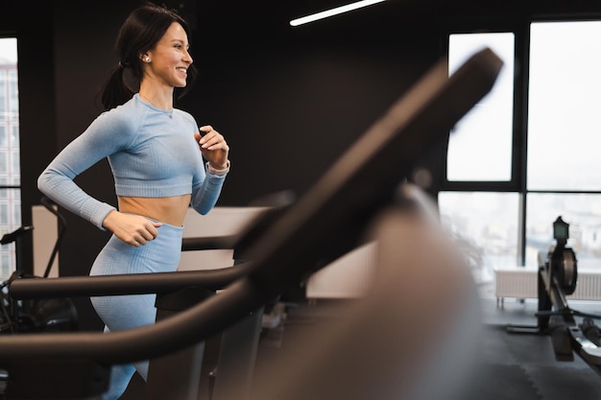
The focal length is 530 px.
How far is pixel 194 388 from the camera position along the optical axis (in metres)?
0.90

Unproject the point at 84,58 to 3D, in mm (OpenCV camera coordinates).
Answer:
(-1452, -957, 3541)

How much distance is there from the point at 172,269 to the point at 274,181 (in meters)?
4.05

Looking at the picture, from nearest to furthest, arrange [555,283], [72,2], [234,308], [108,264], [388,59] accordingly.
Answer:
[234,308], [108,264], [72,2], [555,283], [388,59]

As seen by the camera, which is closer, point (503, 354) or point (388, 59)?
point (503, 354)

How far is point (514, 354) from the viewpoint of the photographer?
157 inches

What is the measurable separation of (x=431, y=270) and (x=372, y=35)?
5.21 m

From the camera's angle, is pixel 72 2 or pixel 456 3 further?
pixel 456 3

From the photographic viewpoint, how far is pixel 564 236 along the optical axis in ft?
13.3

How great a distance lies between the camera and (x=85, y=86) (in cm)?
355

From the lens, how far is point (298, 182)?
5.36 metres

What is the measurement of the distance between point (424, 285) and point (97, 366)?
44cm

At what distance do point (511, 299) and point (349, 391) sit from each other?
5854 mm

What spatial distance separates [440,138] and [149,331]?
0.40 metres

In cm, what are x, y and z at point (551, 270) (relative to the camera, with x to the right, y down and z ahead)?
(197, 56, 413)

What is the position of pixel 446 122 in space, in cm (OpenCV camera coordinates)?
(10, -5, 37)

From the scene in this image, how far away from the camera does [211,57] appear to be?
17.5 ft

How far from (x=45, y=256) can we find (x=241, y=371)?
3.68 meters

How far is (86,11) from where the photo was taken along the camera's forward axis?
3.53 meters

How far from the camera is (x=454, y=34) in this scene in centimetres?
541

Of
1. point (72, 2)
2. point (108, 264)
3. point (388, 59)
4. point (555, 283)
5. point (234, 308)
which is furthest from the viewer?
point (388, 59)

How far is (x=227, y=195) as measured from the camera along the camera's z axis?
17.7 feet

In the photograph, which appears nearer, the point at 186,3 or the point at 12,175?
the point at 186,3
